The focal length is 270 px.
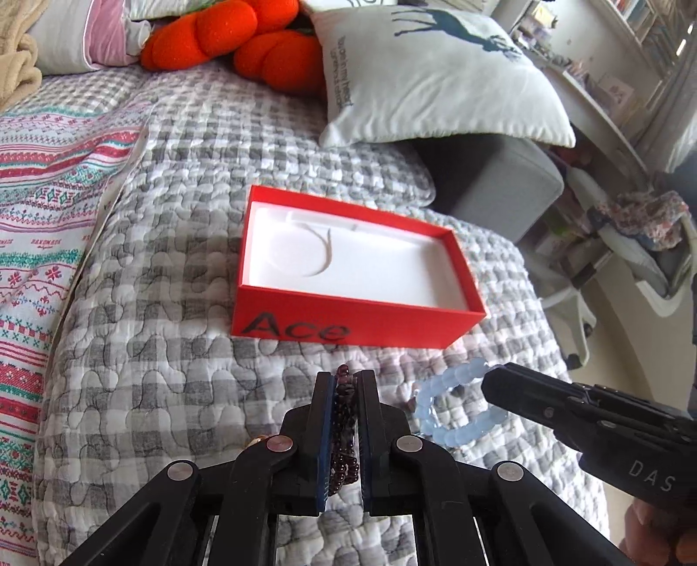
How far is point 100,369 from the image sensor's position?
0.513 feet

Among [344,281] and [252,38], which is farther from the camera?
[252,38]

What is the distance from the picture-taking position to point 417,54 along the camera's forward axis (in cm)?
36.3

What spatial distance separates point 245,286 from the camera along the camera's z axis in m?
0.169

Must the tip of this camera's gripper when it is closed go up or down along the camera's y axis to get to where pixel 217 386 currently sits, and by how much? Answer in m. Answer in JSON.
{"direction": "down", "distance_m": 0.024}

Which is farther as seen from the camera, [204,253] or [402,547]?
[204,253]

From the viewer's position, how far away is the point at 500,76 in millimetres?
359

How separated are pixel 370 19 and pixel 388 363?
0.538 metres

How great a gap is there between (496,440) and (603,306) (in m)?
1.524

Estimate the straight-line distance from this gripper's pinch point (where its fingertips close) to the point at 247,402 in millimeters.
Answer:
90

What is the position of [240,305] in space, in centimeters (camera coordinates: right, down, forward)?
(-6.4, 0.7, 18.1)

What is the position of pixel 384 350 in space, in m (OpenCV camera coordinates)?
(0.027, 0.045, 0.250)

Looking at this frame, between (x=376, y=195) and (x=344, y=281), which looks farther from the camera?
(x=376, y=195)

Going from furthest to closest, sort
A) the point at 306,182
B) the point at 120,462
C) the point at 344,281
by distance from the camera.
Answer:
the point at 306,182
the point at 344,281
the point at 120,462

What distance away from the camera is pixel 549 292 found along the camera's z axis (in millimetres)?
1011

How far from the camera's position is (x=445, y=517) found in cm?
5.4

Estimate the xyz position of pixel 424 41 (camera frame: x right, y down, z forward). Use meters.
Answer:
(0.113, -0.381, 0.366)

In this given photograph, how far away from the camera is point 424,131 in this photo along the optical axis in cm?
41.2

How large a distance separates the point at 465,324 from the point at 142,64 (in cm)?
82.0

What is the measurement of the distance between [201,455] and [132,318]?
0.103 metres

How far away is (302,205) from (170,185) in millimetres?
149

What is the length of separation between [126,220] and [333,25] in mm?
474

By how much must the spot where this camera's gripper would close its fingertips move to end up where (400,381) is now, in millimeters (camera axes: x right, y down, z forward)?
(39, 33, 108)

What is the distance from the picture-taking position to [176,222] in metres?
0.244

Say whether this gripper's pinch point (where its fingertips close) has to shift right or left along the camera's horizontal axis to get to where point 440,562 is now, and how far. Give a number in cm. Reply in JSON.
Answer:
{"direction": "right", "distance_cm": 1.7}

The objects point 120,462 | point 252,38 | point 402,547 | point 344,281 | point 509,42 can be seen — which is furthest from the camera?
point 252,38

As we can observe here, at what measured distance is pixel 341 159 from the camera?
0.425 m
